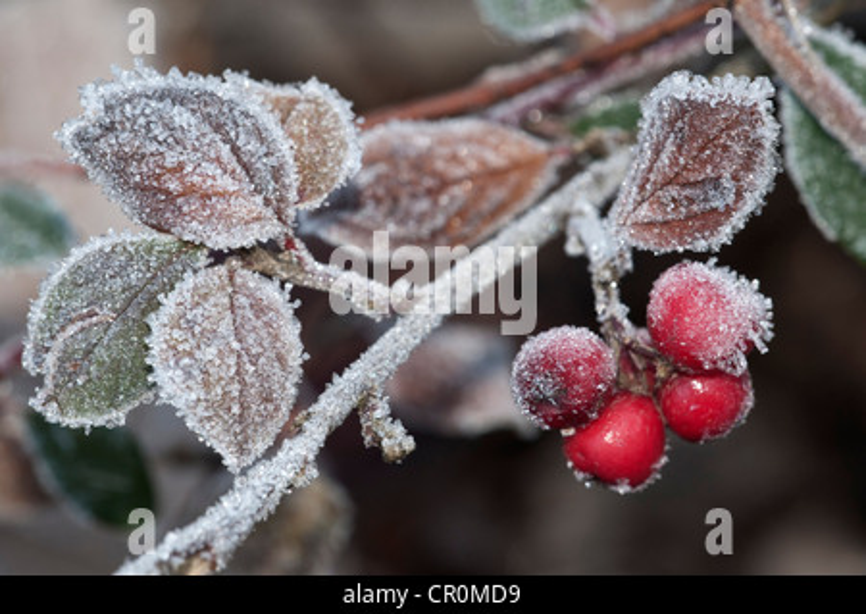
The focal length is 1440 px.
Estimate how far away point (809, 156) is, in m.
0.153
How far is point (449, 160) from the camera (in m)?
0.161
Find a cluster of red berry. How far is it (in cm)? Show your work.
Position in the image: (647, 376)
Edge pixels: (543, 428), (770, 305)
Size in pixels = √((770 − 543)² + (428 − 305)²) = 258 px
Physical size ≈ 2.2 cm
Distance from the camera = focal length × physical size / size in pixels = 1440 × 2.2 / 258 = 12.3 cm
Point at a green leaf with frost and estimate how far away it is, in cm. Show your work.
Position in the image: (102, 326)
Edge pixels: (54, 420), (149, 233)
Size in pixels = √((149 − 54)² + (420 − 233)²) = 210 px
Physical size ≈ 1.7 cm
Distance from the camera = focal length × physical size / size in pixels = 1440 × 1.7 / 210 = 11.7 cm
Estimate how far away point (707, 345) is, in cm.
11.6
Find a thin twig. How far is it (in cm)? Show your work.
Position in the image: (356, 389)
Edge pixels: (118, 570), (626, 151)
Size in pixels = √((626 − 118)² + (570 − 151)²) = 659 px
Physical size ≈ 5.2 cm
Distance from the camera = focal length × physical size / size in pixels = 1440 × 5.2 / 659 = 11.4 cm
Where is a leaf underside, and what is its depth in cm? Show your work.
Position in the image: (228, 358)
Edge pixels: (212, 268), (245, 464)
Size in pixels = √((245 − 212)² + (464 − 268)²) = 199 px
Physical size ≈ 1.6 cm
Distance from the camera = focal length × physical size / size in pixels = 1440 × 1.6 / 199 = 11.6 cm
